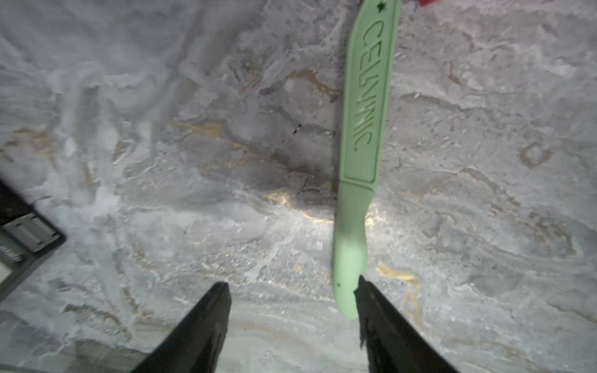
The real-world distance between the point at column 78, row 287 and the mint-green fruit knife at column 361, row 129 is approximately 0.225 m.
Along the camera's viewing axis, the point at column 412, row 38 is 0.089 m out.
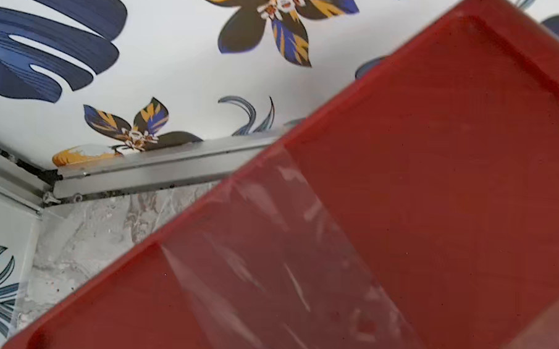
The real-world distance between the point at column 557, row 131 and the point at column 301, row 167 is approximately 0.069 m.
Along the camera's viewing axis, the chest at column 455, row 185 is 0.108 m out.
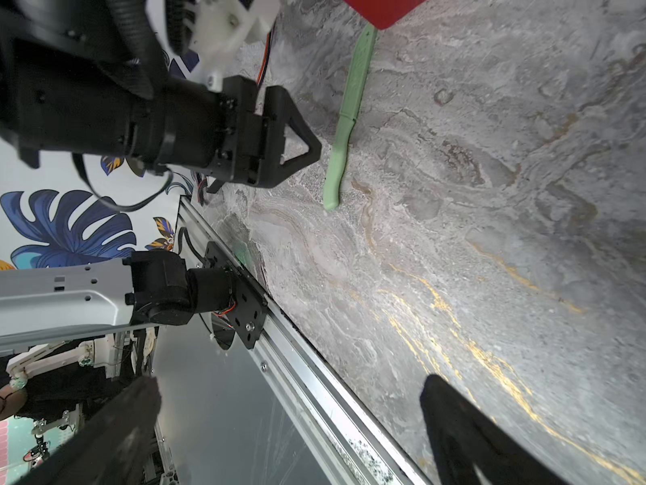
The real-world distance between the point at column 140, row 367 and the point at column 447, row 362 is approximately 0.943 m.
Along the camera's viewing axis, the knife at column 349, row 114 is 0.269 m out.
